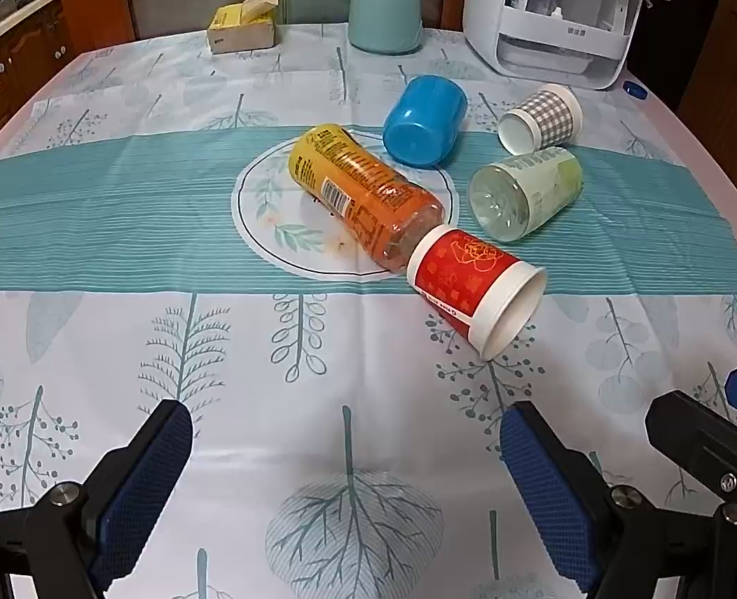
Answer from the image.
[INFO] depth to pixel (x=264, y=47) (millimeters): 576
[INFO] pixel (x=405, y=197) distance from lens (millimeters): 290
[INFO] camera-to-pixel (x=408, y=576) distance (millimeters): 205
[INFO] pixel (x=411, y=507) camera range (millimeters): 229
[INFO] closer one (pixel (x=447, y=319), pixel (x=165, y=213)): pixel (x=447, y=319)
